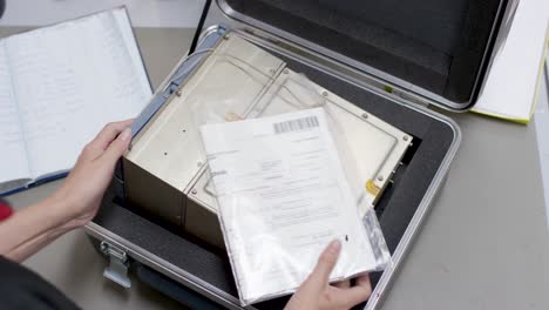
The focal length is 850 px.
At what distance from the camera does the white paper located at 283,202 appear?
1. 0.351 m
2. 0.595 m
3. 1.009 m
Answer: 3
Depth reading at the case latch located at 116,265?
1. 1.106 m
2. 0.337 m
3. 0.186 m
4. 0.610 m
Answer: 1
Tell which is farther away: the metal device in case located at 234,100 or the lined notebook page located at 74,85.
1. the lined notebook page
2. the metal device in case
Answer: 1
the depth at the barcode label located at 296,125?
1. 0.642 m
2. 1.056 m
Answer: 2
